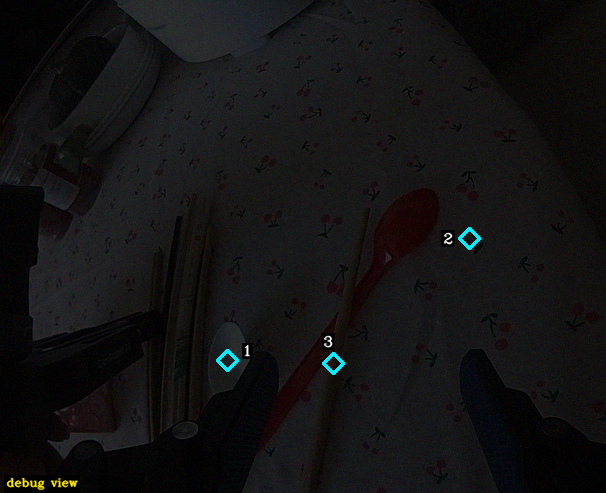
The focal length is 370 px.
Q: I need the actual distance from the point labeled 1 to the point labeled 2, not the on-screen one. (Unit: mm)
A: 149 mm.
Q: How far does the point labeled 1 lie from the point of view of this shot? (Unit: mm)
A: 202 mm.
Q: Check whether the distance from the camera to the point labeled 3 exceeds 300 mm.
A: Nope.
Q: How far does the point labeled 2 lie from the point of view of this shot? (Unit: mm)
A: 169 mm.
